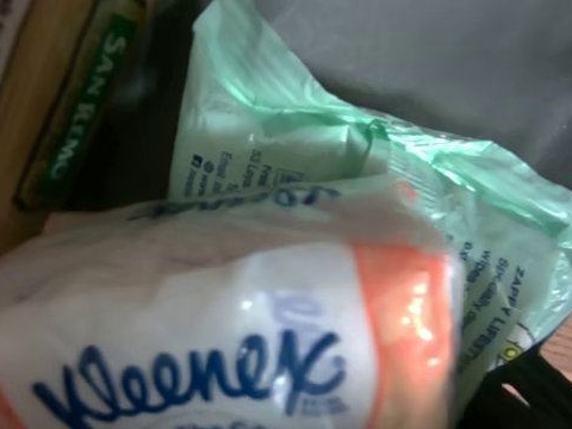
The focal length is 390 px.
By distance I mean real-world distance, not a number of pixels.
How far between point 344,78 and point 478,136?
0.05 metres

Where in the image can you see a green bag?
[333, 145]

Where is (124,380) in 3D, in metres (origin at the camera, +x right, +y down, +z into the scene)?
(-0.021, 0.021, 0.049)

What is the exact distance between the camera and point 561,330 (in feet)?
0.56

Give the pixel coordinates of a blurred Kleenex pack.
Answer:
(213, 340)

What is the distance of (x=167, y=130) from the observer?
101 mm

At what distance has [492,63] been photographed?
0.11m

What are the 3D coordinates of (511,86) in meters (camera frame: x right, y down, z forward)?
(0.068, -0.039, 0.118)

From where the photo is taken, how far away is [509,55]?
114 millimetres

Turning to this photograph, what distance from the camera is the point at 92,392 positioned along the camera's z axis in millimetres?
49

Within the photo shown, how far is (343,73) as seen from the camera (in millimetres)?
106

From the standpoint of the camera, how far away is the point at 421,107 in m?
0.11

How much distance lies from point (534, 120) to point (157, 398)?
0.13 metres

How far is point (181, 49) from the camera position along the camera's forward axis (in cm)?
9.3

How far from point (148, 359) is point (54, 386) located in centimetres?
1.3
